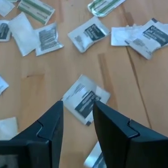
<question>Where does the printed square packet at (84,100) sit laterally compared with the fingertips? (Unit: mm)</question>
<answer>14 mm right</answer>
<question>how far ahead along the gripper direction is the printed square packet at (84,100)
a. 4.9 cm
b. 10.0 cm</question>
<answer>b</answer>
